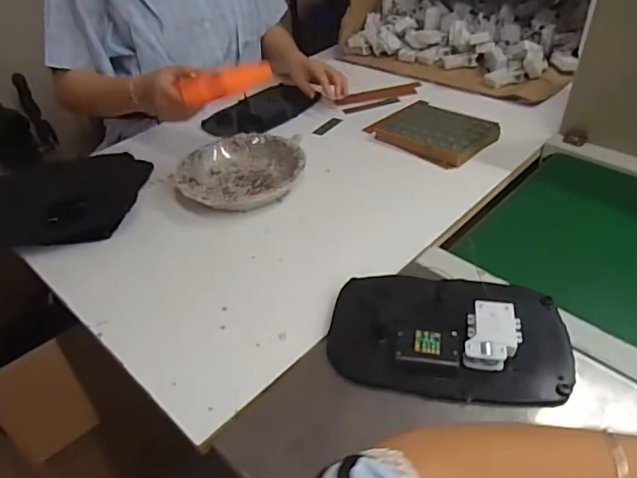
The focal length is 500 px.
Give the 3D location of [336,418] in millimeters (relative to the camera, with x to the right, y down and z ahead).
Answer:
(16, 160, 449)

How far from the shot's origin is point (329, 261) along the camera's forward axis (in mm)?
625

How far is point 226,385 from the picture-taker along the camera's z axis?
49.6 centimetres

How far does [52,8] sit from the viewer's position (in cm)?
83.1

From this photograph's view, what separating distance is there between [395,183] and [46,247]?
50.3cm

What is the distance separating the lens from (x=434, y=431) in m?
0.37

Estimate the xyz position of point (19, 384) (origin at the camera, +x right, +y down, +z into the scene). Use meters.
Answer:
(-0.454, 0.221, 0.764)

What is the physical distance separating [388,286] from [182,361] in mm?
231

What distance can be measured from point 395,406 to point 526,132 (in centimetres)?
55.3

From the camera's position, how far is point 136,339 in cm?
55.1

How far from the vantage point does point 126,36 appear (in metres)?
0.89

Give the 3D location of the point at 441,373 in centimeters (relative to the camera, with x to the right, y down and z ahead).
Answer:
(11.3, 12.4, 46.5)

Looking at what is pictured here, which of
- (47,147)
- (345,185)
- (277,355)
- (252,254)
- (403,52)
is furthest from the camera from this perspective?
(47,147)

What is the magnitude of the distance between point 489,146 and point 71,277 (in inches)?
25.20

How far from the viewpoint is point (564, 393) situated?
0.45m

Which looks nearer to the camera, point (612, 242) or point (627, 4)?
point (627, 4)

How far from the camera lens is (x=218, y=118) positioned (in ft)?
3.18

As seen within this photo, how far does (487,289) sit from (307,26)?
2022 millimetres

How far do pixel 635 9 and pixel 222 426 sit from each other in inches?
29.16

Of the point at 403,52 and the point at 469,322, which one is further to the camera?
the point at 403,52

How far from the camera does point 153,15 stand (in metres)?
0.88

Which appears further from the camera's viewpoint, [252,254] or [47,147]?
[47,147]

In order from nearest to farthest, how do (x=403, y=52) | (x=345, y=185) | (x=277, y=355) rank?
(x=277, y=355) < (x=345, y=185) < (x=403, y=52)
